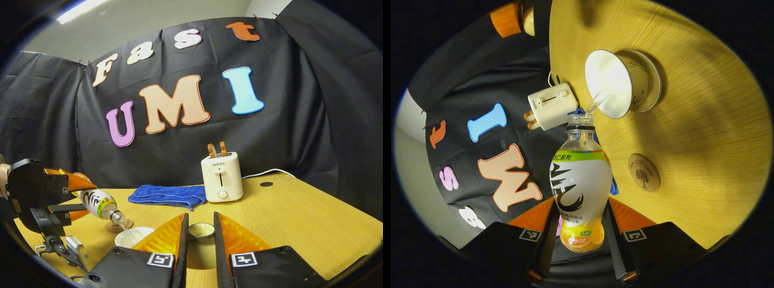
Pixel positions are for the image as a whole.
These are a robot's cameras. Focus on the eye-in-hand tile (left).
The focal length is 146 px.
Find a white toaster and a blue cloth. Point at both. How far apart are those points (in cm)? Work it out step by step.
White toaster: pixel (221, 176), depth ≈ 45.5 cm
Blue cloth: pixel (166, 195), depth ≈ 53.0 cm
Gap in the image plane ≈ 22.4 cm
Depth gap = 53.0 - 45.5 = 7.5 cm
Straight-line distance = sqrt(gap in the image plane^2 + depth gap^2) = sqrt(22.4^2 + 7.5^2) = 23.6 cm
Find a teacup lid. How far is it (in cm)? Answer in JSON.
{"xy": [201, 230], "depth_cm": 11.4}
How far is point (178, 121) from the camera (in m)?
0.80
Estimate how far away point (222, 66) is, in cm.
74.1
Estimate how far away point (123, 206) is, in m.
0.51
